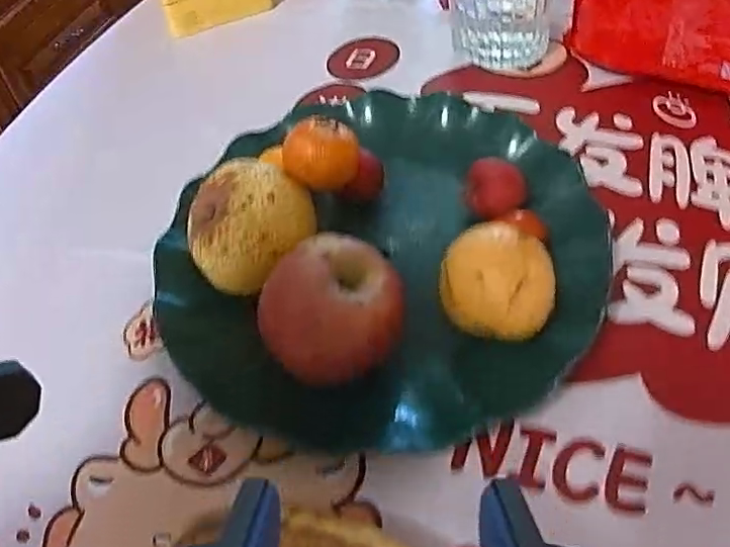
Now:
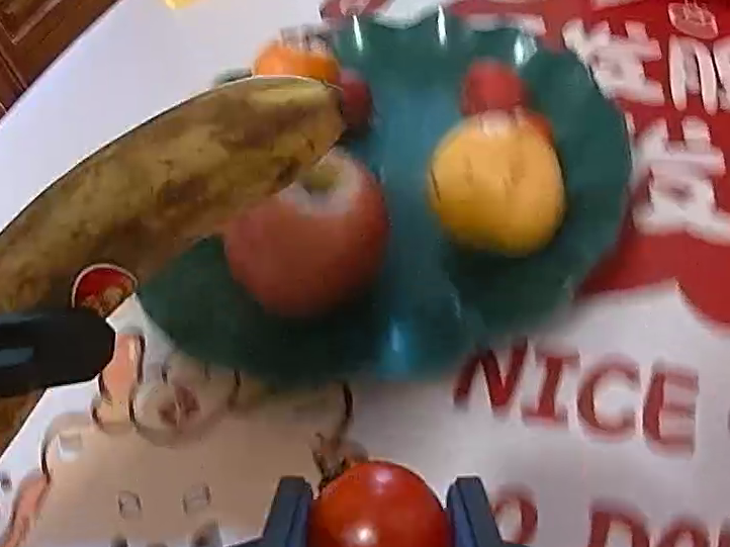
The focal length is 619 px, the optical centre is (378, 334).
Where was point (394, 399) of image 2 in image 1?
[401, 466]
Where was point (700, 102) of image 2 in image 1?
[673, 198]
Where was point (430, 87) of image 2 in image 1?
[434, 170]
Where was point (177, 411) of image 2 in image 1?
[204, 459]
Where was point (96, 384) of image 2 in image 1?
[122, 427]
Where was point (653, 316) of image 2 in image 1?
[618, 402]
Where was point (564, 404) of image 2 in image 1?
[542, 474]
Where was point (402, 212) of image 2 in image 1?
[410, 292]
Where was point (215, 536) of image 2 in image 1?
out of view
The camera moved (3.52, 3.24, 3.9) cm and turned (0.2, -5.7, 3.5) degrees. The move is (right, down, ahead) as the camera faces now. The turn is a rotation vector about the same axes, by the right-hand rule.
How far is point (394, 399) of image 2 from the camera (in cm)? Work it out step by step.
In image 1: (401, 466)
Lens distortion: small
Corrected for the turn = (401, 466) rotated by (-0.2, 5.7, -3.5) degrees = (471, 466)
Disparity in x = 471 - 394 = 77 px
Pixels from centre = 471 - 378 = 93 px
Depth = (focal length · move right - pixels from centre · move ahead) / disparity = (619 · 3.52 - 93 · 3.9) / 77 = (2178.88 - 362.7) / 77 = 1816.18 / 77 = 23.6 cm
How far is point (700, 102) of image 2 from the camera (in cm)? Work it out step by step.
In image 1: (673, 198)
Lens distortion: too large to triangulate
Estimated depth ≈ 28.7 cm
